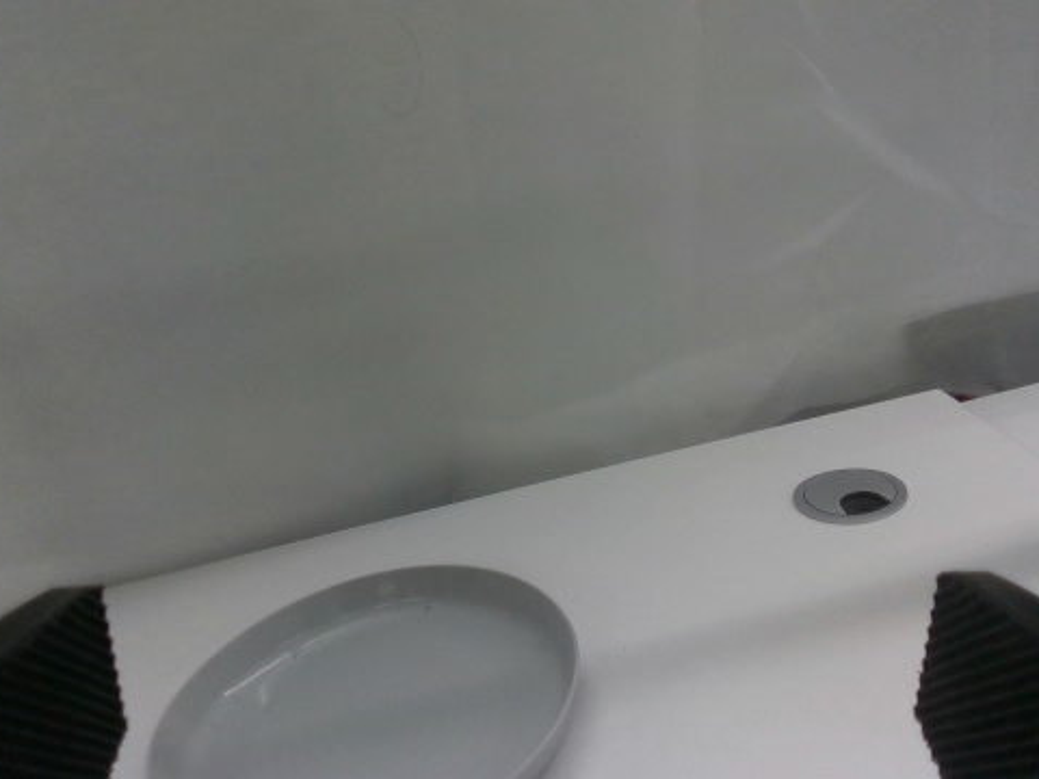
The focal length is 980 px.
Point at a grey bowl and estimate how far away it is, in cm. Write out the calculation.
Pixel: (403, 680)
Edges: (198, 671), (576, 671)
Apparent size = 576 - 198 = 378 px
Actual size ~ 18.2 cm
Depth = focal length * actual size / apparent size = 980 * 18.2 / 378 = 47.2 cm
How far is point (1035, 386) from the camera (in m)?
0.64
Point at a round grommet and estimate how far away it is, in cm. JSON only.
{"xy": [849, 496], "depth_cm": 53.0}
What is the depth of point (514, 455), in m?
0.64
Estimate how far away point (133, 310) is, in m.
0.57
